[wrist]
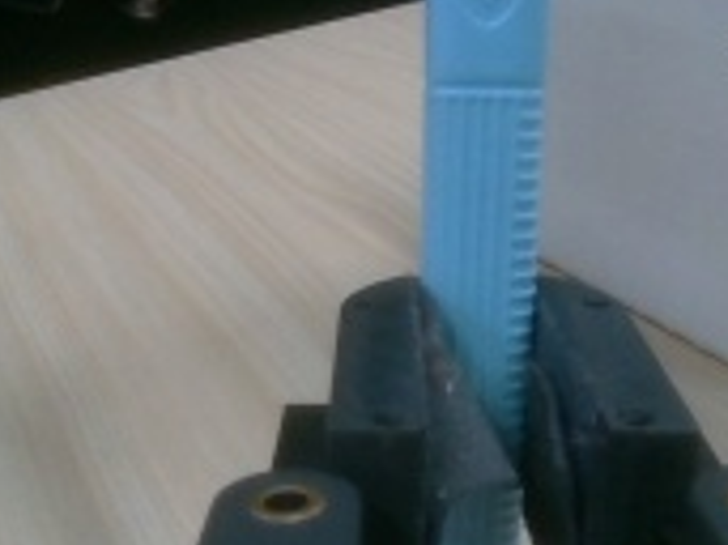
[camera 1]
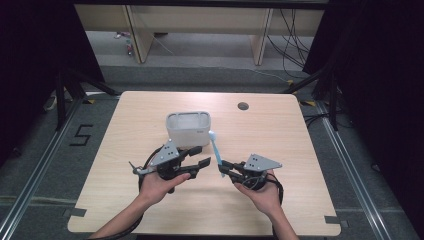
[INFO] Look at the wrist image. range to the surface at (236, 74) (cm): 48.8
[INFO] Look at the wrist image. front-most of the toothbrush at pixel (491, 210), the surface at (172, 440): toothbrush at pixel (491, 210)
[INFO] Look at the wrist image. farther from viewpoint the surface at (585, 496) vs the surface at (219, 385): surface at (219, 385)
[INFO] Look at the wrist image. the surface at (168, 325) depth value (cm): 29.9
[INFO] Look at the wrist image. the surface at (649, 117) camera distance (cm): 24.9
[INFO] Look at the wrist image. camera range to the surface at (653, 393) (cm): 7.7
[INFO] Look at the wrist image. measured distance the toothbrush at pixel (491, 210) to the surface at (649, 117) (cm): 18.3
